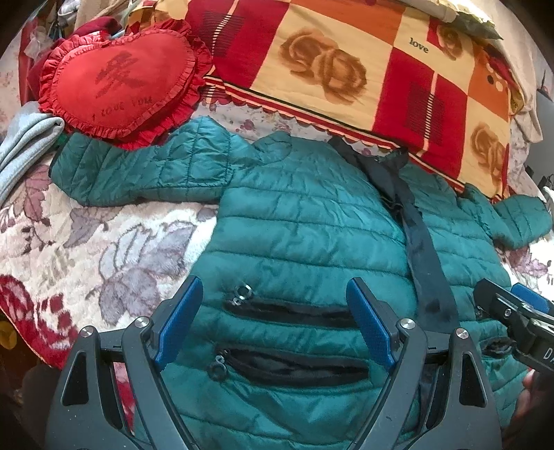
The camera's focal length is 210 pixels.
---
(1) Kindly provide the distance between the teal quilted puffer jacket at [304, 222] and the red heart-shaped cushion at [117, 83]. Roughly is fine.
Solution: About 18 inches.
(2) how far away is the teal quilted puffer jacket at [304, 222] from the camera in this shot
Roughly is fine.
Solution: About 8 inches.
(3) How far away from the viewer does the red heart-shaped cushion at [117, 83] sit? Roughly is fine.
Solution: About 11 inches.
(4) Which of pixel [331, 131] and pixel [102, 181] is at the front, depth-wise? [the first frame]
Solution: Pixel [102, 181].
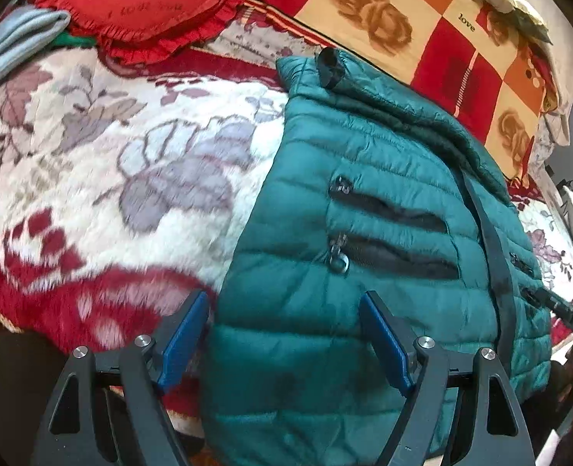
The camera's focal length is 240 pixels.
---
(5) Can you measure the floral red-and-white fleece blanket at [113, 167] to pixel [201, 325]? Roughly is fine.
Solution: About 6 inches.
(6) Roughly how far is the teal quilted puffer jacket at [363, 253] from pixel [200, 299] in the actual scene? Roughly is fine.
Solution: About 4 inches.
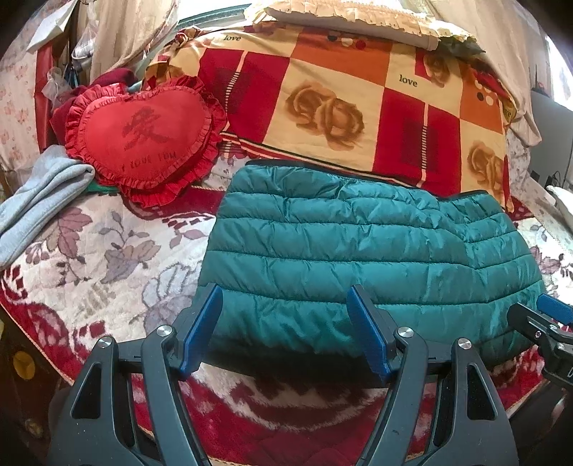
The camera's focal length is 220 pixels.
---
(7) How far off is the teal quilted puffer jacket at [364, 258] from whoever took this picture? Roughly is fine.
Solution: About 7 inches.
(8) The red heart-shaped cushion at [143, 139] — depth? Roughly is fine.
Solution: About 16 inches.
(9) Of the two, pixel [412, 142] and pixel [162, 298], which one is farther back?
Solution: Pixel [412, 142].
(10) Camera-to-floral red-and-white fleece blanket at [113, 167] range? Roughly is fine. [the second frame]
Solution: About 6 inches.
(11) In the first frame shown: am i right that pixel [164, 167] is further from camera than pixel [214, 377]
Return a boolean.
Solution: True
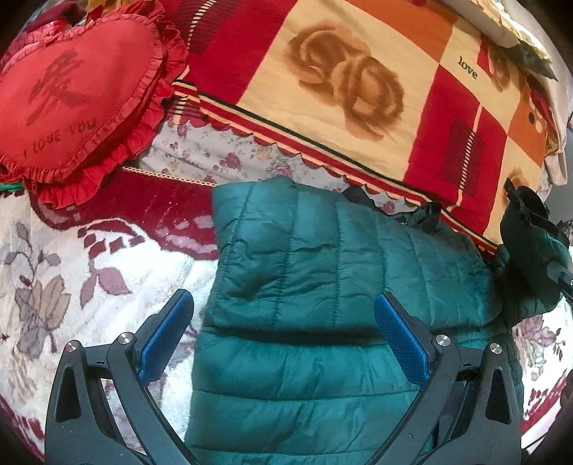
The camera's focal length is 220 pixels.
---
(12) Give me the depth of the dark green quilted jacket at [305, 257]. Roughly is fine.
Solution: About 7 inches.
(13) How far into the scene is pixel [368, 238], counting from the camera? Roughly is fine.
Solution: About 9 inches.
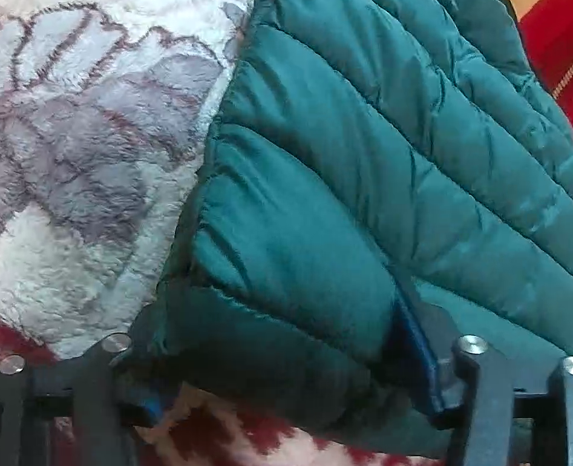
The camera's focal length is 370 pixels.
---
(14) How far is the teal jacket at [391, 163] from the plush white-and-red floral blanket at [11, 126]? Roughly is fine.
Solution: About 6 inches.
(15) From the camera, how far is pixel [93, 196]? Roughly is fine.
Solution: About 5 inches.
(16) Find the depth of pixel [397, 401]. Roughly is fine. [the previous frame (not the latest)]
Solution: About 5 inches.
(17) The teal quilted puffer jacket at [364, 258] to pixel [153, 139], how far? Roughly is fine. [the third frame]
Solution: About 20 inches.
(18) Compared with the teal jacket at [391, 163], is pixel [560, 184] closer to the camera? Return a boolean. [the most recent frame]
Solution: False
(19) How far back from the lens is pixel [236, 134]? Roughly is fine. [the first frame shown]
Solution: About 12 inches.
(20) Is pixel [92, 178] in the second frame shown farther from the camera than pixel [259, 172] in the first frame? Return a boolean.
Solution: False
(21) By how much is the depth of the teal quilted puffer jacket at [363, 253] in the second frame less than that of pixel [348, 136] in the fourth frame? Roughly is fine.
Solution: 6 inches.
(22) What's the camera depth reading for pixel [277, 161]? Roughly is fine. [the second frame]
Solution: About 6 inches.
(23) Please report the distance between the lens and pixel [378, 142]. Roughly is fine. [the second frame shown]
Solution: About 8 inches.
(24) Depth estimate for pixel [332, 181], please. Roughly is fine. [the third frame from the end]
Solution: About 10 inches.
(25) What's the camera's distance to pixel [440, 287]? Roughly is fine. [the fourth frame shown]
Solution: About 8 inches.
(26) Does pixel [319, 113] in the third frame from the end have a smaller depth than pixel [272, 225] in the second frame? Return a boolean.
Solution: False
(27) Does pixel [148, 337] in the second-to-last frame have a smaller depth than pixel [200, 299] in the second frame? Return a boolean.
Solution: True
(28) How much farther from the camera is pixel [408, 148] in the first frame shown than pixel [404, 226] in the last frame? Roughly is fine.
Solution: 11 inches.
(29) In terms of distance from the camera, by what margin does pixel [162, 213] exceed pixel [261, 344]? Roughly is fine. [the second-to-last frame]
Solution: About 5 inches.
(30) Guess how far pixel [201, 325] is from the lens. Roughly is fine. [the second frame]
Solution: About 4 inches.
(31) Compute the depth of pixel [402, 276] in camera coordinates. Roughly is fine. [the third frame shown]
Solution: About 6 inches.
